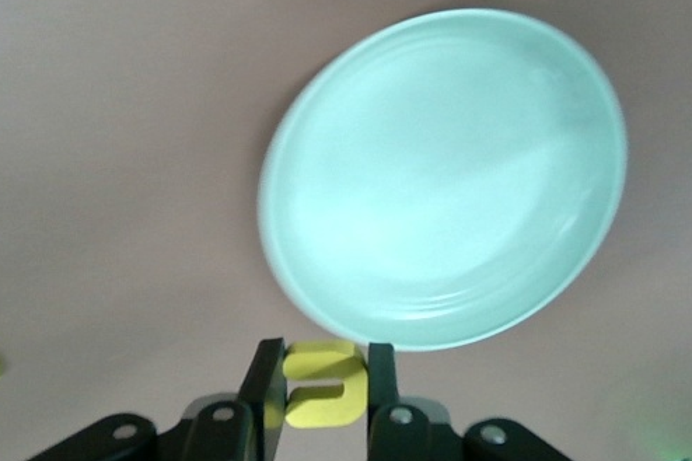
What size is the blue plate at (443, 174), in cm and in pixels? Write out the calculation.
Actual size: about 20.6 cm
Opposite edges: (270, 266), (613, 94)
Size in pixels = sqrt((613 - 270)^2 + (266 - 94)^2) = 384 px
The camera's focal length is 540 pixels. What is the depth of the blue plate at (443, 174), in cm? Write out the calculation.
Depth = focal length * actual size / size in pixels = 540 * 20.6 / 384 = 29.0 cm
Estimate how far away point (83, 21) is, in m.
0.24
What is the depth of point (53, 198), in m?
0.27
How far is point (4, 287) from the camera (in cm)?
28.6
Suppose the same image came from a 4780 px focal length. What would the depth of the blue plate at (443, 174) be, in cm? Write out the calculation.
Depth = focal length * actual size / size in pixels = 4780 * 20.6 / 384 = 256.4 cm
